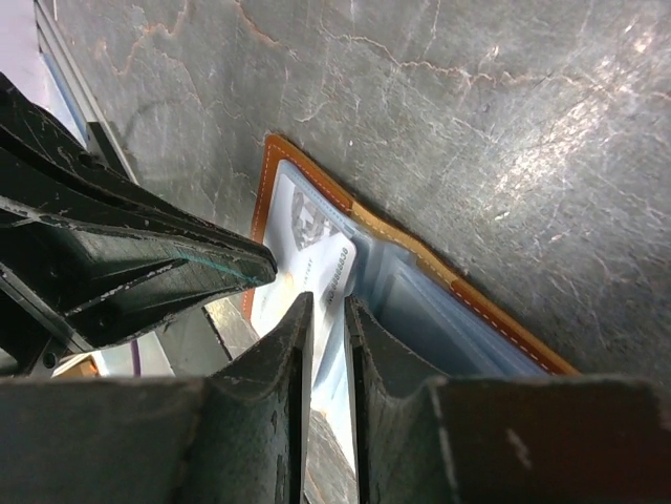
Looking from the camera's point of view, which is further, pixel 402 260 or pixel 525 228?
pixel 402 260

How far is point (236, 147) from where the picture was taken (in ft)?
0.657

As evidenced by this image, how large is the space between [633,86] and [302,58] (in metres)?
0.106

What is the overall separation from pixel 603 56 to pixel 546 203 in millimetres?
32

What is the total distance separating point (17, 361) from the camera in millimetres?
148

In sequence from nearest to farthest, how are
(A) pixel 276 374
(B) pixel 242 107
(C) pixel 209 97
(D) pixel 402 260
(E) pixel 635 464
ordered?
1. (E) pixel 635 464
2. (A) pixel 276 374
3. (D) pixel 402 260
4. (B) pixel 242 107
5. (C) pixel 209 97

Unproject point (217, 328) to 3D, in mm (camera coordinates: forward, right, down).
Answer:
(274, -78, 50)

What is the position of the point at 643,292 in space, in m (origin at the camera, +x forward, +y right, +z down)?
(0.087, 0.066, 0.008)

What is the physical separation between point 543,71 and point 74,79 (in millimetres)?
459

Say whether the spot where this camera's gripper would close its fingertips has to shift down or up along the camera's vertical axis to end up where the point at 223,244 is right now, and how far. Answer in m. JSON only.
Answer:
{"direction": "up", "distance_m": 0.021}

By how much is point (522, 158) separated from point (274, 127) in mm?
107

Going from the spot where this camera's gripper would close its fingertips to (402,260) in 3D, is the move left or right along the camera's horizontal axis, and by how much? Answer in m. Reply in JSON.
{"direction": "right", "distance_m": 0.024}

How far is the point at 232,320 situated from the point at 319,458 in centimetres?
9.5

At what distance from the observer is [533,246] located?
0.336 feet

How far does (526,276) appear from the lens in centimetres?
10.6

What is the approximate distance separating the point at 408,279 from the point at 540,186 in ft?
0.156

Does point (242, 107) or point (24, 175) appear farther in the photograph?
point (242, 107)

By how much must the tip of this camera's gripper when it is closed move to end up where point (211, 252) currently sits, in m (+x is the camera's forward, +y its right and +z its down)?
(0.009, -0.045, -0.018)

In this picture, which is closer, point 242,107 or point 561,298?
point 561,298

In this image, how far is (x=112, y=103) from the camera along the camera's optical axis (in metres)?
0.333

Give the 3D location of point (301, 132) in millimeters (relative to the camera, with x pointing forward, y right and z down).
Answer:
(160, -13, -47)

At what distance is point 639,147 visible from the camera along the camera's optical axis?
8.2 cm

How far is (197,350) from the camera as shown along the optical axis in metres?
0.305

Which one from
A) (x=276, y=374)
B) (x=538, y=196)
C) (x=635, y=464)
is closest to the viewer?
(x=635, y=464)

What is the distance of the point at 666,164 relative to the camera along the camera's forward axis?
7.9 cm

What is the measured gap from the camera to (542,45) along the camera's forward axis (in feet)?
0.296

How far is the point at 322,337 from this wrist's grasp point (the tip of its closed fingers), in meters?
0.021
